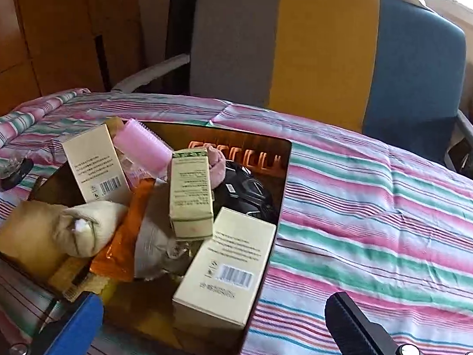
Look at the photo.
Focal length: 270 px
Where is the barcode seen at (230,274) vertically in the frame compared to the box seen at (191,213), up or down?
Options: up | down
down
Is the box seen at (191,213) too wide to fit between the fingers when they open to 7 centimetres?
Options: No | Yes
No
